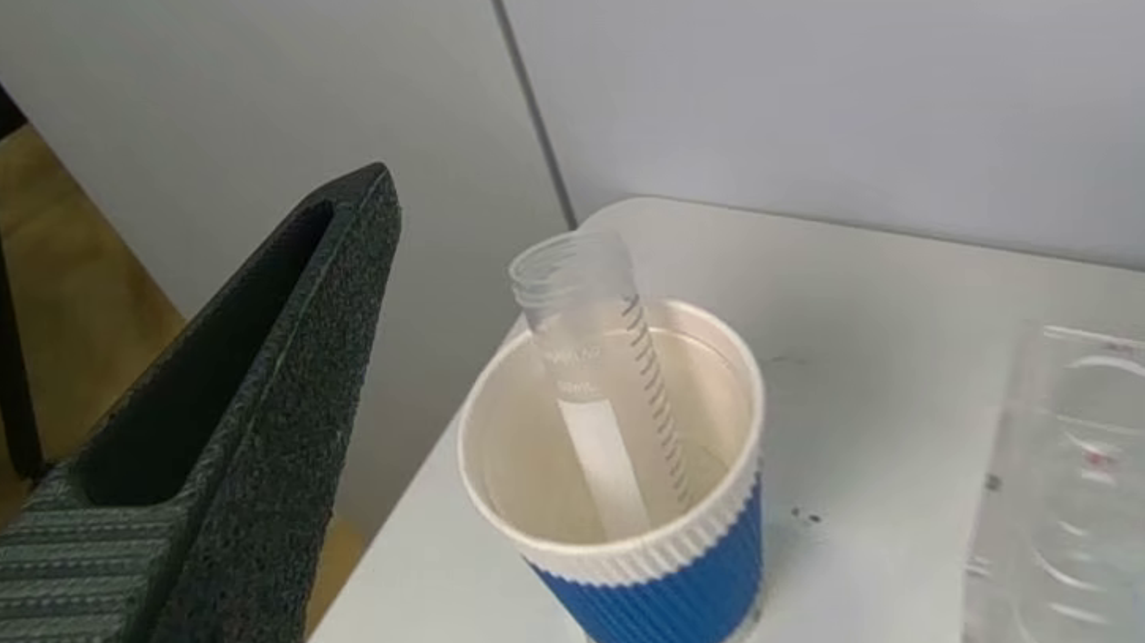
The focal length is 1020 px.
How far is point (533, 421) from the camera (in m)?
0.288
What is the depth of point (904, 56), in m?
0.374
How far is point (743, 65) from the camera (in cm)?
40.8
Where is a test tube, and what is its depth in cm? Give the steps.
Position in the image: (570, 275)
Edge pixels: (558, 400), (658, 362)
Apparent size = √((658 - 558)² + (400 - 362)²) = 107 px
True size ≈ 3.0 cm
Distance from the camera = focal length × true size / apparent size = 1020 × 3.0 / 107 = 28.6 cm
